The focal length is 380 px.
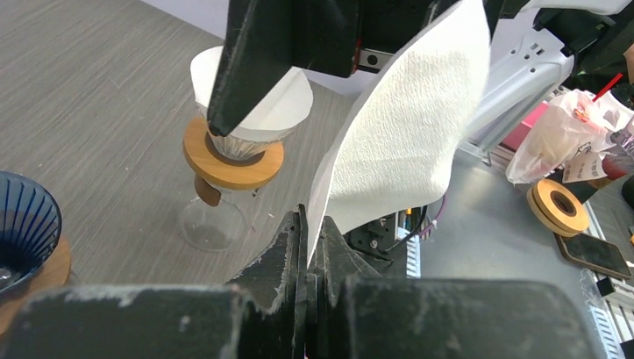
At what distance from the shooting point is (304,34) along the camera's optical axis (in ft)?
0.658

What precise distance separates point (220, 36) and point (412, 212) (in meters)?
0.501

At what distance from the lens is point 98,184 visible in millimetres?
452

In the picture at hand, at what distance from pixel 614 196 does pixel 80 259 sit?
3.284 m

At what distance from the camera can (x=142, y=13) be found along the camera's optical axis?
0.695m

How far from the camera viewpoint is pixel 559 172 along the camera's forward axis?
0.786m

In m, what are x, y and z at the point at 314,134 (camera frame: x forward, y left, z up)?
(0.667, 0.004, 0.079)

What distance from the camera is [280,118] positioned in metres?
0.312

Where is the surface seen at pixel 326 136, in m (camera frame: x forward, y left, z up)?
(0.675, -0.017, 0.077)

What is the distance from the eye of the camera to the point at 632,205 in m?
2.723

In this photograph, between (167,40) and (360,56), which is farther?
(167,40)

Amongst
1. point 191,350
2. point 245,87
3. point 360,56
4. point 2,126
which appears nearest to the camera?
point 191,350

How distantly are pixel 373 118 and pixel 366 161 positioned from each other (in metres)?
0.015

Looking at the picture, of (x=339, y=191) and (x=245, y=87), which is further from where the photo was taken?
(x=245, y=87)

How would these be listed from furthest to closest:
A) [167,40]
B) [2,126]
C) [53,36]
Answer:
[167,40], [53,36], [2,126]

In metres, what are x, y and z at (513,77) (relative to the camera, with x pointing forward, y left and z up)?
(0.455, -0.238, 0.124)

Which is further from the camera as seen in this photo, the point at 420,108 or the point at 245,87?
the point at 245,87

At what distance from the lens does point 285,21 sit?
0.190 meters

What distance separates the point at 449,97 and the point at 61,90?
568 millimetres

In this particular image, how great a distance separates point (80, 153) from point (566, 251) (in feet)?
2.670

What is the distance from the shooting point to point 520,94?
1.507 ft

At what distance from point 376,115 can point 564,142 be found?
759 mm

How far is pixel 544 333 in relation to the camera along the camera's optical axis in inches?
1.23
